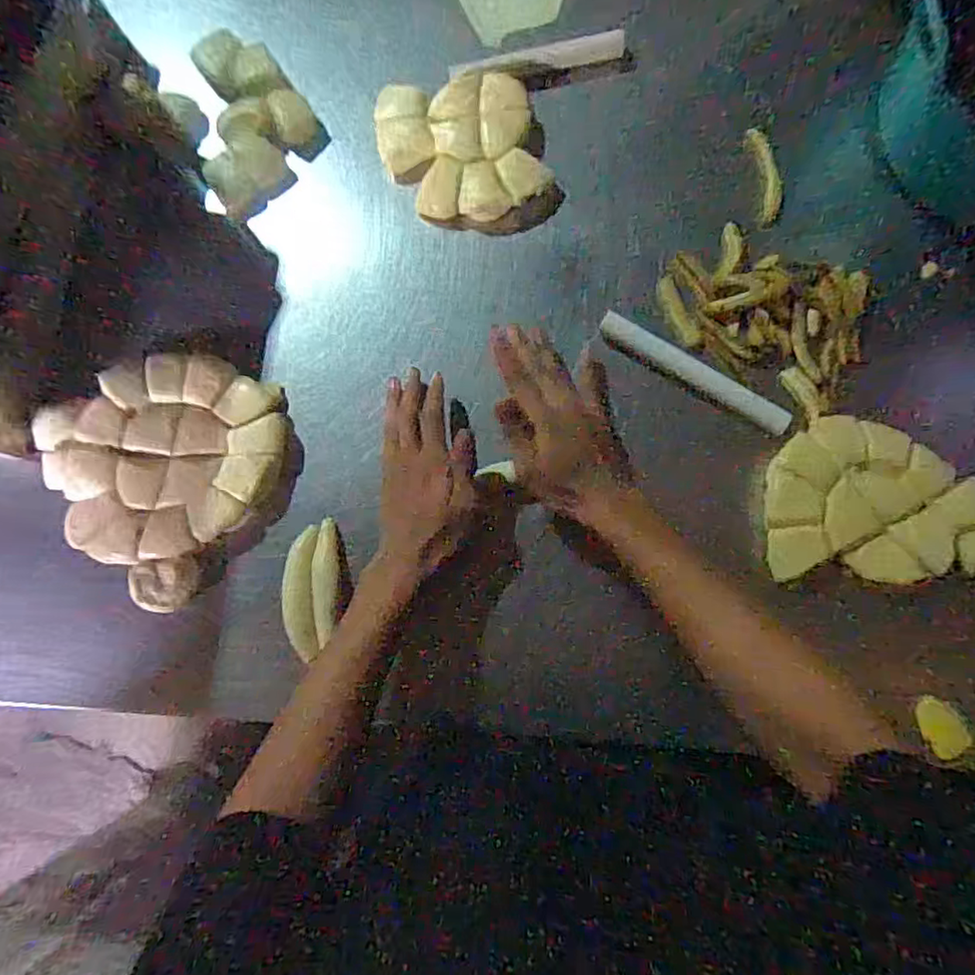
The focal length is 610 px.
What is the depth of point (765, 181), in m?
0.564
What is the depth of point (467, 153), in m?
0.559
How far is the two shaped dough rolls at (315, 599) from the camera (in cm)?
52.6
